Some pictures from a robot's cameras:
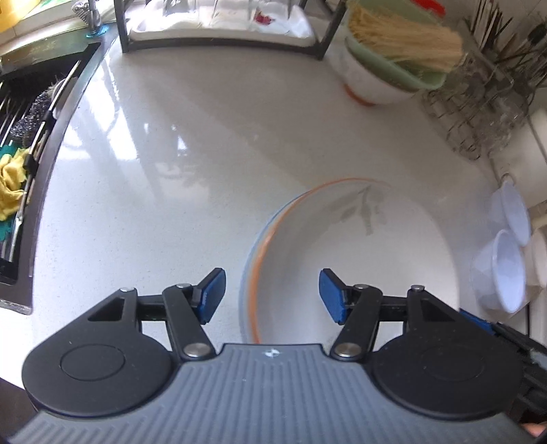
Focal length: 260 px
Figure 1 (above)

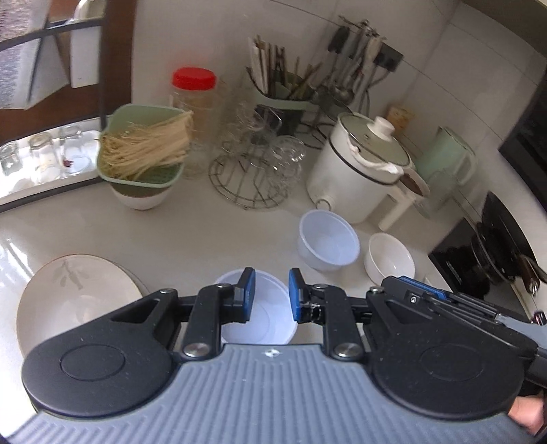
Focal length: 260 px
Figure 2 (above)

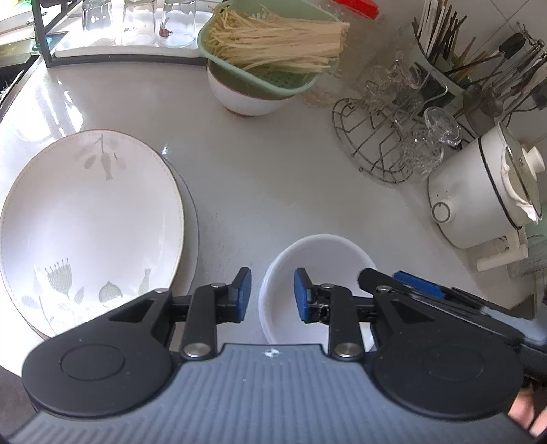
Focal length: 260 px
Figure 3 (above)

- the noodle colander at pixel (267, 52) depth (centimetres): 23
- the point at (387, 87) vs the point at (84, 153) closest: point at (84, 153)
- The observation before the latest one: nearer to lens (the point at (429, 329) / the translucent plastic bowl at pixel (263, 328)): point at (429, 329)
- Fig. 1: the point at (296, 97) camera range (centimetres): 29
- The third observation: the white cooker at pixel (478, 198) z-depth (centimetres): 30
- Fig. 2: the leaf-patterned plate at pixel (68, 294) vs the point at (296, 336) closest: leaf-patterned plate at pixel (68, 294)
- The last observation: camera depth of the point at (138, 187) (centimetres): 21
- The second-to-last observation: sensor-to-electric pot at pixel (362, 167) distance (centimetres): 44
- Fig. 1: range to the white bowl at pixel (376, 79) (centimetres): 25
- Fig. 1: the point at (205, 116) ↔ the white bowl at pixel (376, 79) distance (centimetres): 20
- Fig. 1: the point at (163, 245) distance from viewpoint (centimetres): 20
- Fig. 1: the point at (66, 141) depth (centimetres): 20
